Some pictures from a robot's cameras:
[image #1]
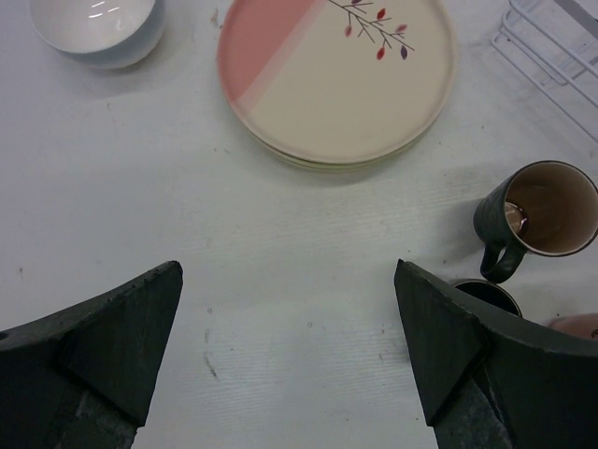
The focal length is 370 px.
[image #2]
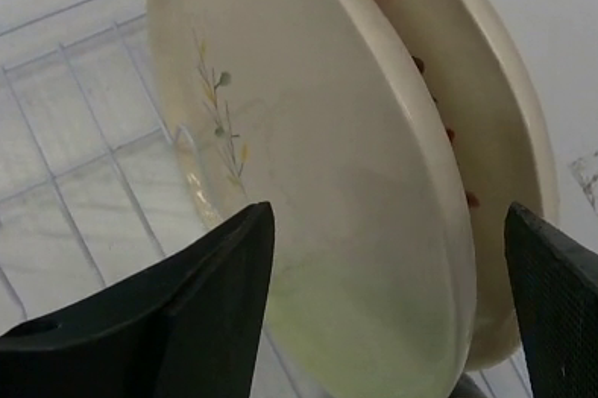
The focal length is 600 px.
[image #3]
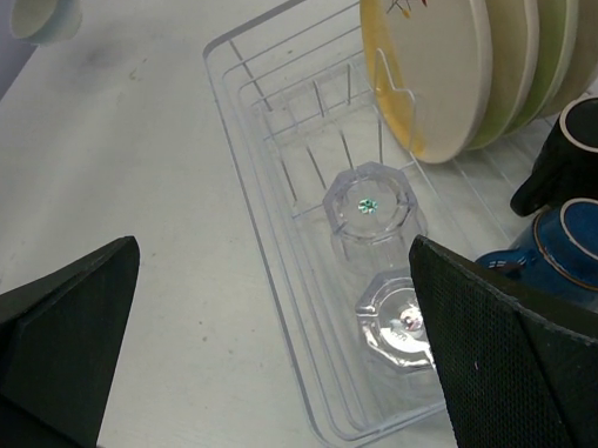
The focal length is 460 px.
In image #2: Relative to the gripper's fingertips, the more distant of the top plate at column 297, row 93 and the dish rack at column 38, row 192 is the dish rack.
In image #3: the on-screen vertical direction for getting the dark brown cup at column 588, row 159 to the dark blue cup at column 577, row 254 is down
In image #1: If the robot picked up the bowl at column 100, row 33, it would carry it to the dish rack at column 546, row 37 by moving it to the right in the frame.
